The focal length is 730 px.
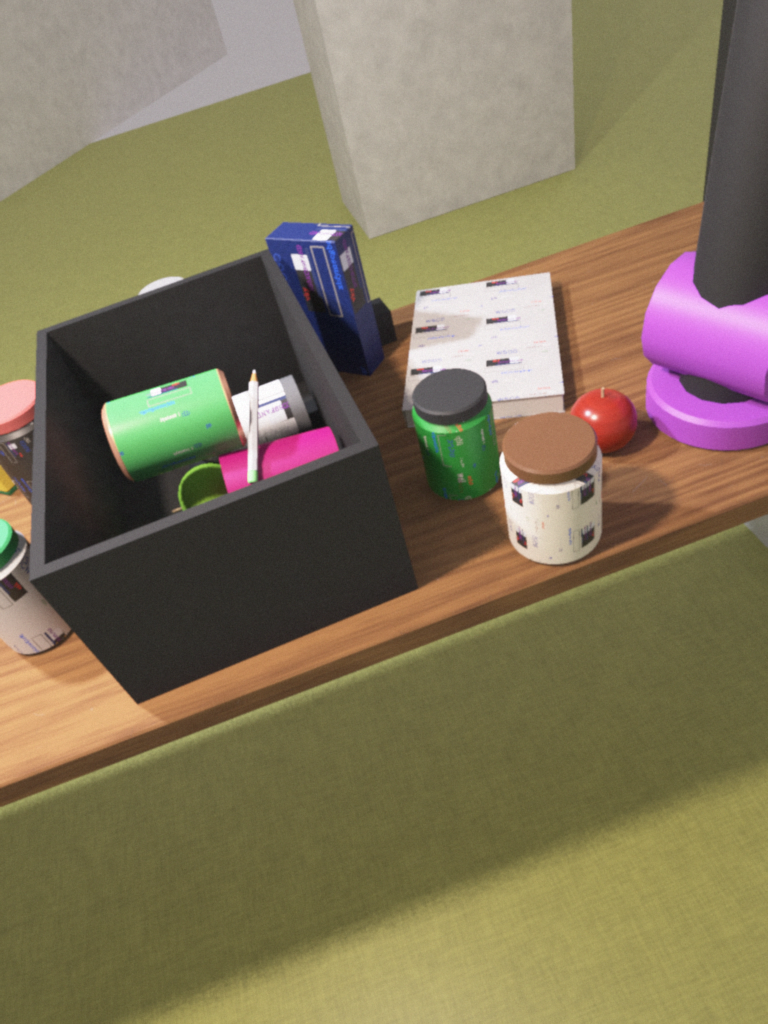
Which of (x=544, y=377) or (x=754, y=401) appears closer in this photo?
(x=754, y=401)

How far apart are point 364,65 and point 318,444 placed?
87.48 inches

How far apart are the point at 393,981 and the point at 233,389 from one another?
87.9 cm

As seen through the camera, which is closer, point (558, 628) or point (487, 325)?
point (487, 325)

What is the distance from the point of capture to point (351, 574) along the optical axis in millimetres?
607

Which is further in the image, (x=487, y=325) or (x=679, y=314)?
(x=487, y=325)

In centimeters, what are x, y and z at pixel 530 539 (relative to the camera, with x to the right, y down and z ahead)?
(12.3, 2.3, 61.8)

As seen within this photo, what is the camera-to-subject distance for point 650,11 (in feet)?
13.192

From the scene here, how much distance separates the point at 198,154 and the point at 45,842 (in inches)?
142.22

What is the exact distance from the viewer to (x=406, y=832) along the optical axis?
1.220 meters

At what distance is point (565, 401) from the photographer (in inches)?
30.84

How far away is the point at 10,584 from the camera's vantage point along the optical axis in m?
0.627

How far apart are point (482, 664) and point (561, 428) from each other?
2.949ft

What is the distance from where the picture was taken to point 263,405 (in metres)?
0.780

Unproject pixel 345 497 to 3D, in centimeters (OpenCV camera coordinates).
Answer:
(-2.9, -1.1, 55.1)

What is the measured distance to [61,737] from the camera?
617mm

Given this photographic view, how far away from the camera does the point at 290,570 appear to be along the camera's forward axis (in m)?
0.581
